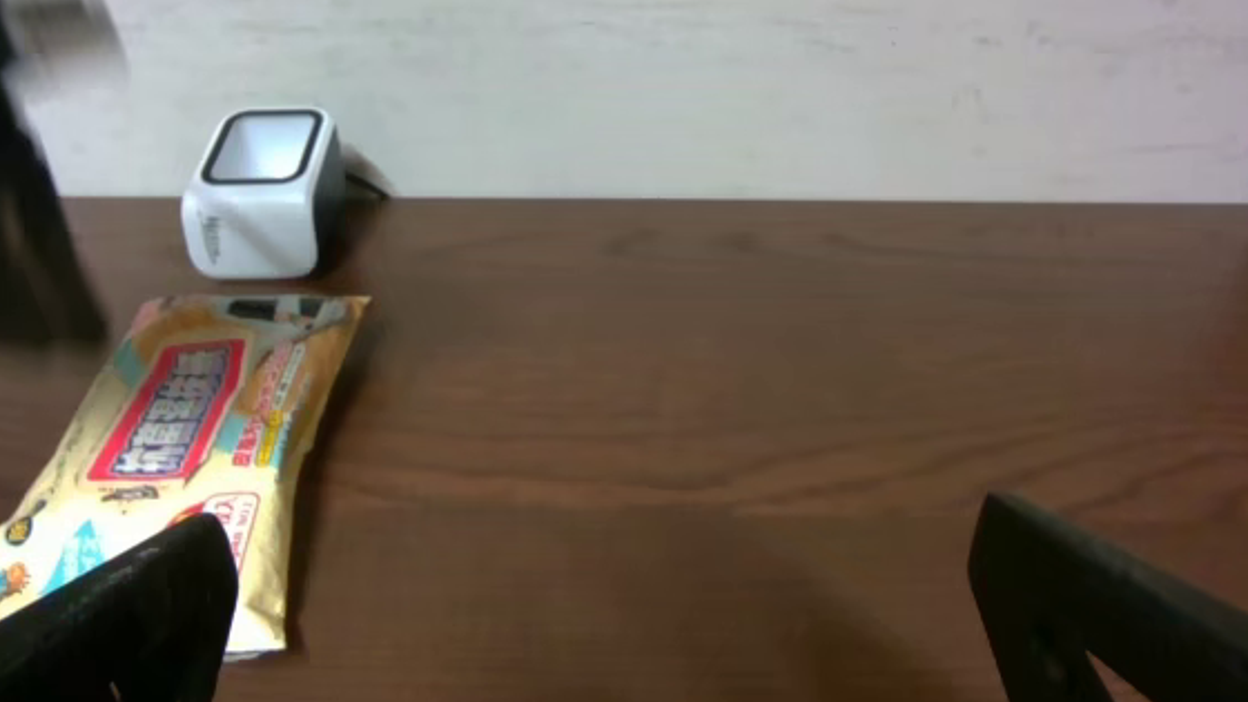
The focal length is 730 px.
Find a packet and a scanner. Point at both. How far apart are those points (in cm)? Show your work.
Packet: pixel (174, 446), depth ≈ 30.2 cm
Scanner: pixel (264, 188), depth ≈ 47.0 cm
Difference in the image plane ≈ 14.2 cm
Depth difference = 47.0 - 30.2 = 16.8 cm
Distance = √(difference in the image plane² + depth difference²) = √(14.2² + 16.8²) = 22.0 cm
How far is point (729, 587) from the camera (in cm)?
27.9
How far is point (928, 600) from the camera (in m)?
0.271
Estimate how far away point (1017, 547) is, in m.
0.082
